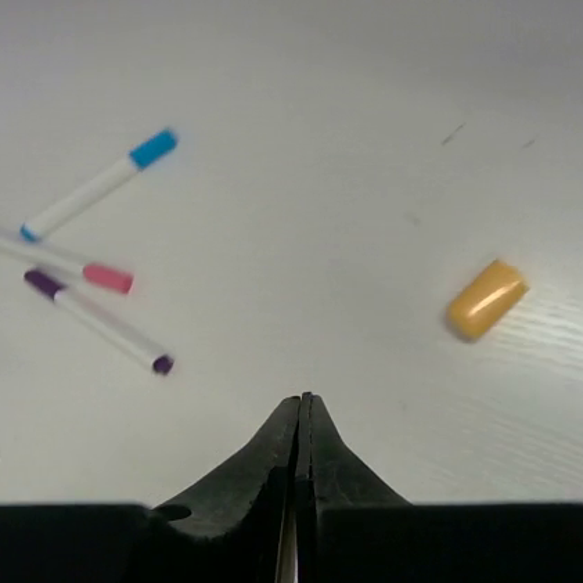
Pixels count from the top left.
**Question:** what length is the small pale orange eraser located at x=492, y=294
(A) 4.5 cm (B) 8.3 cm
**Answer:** A

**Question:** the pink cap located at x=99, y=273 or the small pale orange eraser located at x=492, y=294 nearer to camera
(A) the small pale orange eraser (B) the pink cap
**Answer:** A

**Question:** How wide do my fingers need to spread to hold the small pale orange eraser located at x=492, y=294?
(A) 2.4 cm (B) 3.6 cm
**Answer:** A

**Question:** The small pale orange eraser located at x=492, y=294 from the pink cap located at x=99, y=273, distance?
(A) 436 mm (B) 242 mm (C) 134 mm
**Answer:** B

